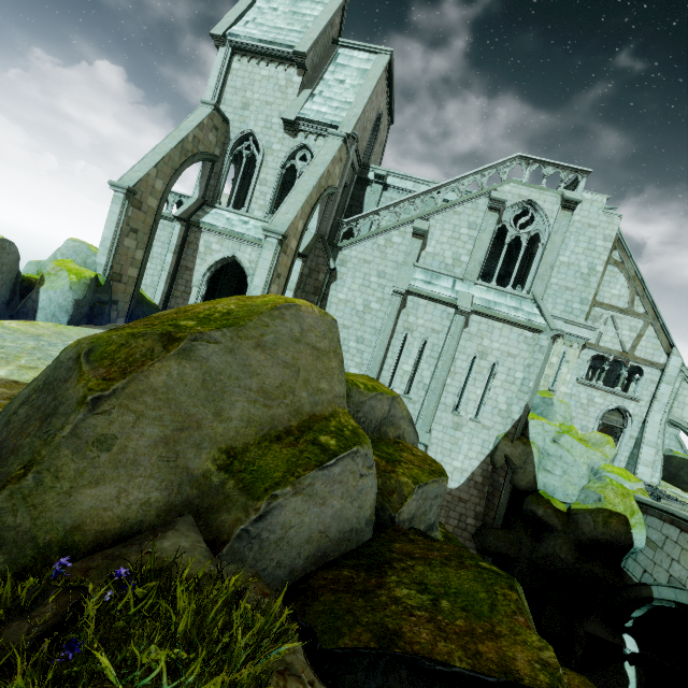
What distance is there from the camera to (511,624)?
142 inches

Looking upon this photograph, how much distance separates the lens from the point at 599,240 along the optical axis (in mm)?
18938

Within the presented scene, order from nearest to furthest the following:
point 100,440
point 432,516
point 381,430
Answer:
point 100,440 → point 432,516 → point 381,430

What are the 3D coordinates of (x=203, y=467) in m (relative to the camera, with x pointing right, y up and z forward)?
(-1.81, -1.59, 4.43)

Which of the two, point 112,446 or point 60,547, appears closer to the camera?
point 60,547

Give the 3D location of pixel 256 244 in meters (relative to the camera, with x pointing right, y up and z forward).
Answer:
(-4.51, 5.12, 17.72)

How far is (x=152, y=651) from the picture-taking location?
7.60ft

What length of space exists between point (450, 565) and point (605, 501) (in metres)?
12.2

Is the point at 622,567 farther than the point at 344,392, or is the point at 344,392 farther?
the point at 622,567

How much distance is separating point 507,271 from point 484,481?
13707 millimetres

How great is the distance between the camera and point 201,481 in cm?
433

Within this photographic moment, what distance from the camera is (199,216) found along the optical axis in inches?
717

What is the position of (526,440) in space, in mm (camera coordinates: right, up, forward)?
(8533, -4506, 16109)

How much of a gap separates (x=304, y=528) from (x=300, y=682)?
1733 mm

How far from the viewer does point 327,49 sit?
1970cm

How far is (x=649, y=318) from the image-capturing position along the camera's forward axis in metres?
19.1

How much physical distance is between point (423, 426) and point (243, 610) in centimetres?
1423

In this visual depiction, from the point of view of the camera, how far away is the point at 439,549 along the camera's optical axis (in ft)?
17.4

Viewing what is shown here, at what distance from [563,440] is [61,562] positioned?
1756 centimetres

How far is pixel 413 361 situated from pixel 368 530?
12031 millimetres

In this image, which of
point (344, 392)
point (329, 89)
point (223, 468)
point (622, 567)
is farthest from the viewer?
point (329, 89)

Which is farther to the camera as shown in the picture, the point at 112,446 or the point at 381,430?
the point at 381,430

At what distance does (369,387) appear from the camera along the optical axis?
27.5 feet
